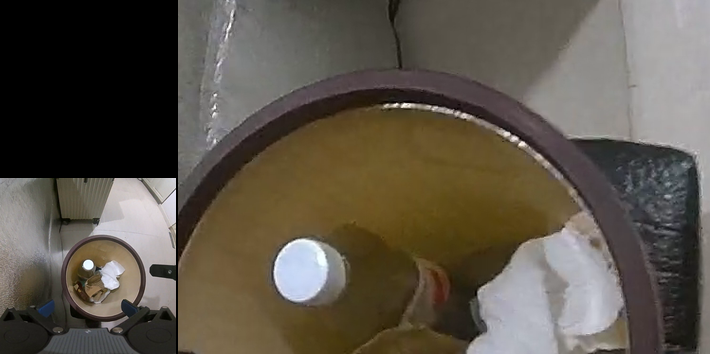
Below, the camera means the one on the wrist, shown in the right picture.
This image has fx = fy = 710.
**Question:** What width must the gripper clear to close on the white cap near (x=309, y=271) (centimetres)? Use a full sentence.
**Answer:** The breadth of the white cap near (x=309, y=271) is about 3.8 cm.

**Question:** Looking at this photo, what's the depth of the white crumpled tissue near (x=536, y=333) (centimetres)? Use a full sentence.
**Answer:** The distance between the lens and the white crumpled tissue near (x=536, y=333) is 37.2 cm.

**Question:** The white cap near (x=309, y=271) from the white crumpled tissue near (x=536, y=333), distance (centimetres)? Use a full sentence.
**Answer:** Going straight from the white cap near (x=309, y=271) to the white crumpled tissue near (x=536, y=333) covers 12.7 cm.

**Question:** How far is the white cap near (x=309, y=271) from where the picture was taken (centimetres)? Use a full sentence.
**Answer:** From the lens, the white cap near (x=309, y=271) is about 33.1 cm away.

